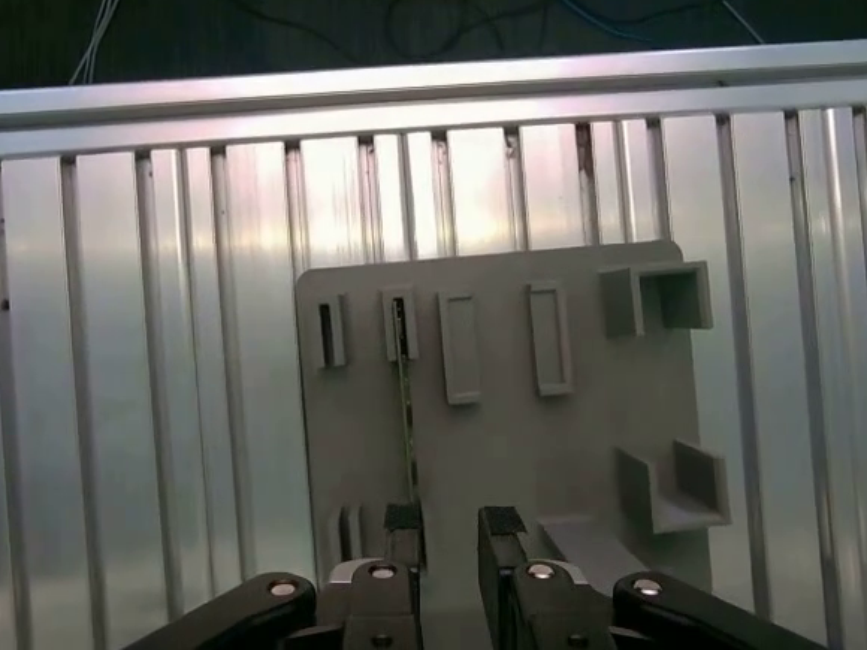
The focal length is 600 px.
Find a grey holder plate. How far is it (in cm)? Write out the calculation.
Pixel: (553, 377)
Opposite edges: (309, 459), (696, 426)
Apparent size = √((696 − 309)² + (459 − 426)²) = 388 px
Actual size ≈ 20.6 cm
Depth = focal length × actual size / apparent size = 600 × 20.6 / 388 = 31.9 cm
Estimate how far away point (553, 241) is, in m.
0.321
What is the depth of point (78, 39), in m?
1.123
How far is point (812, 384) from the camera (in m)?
0.326
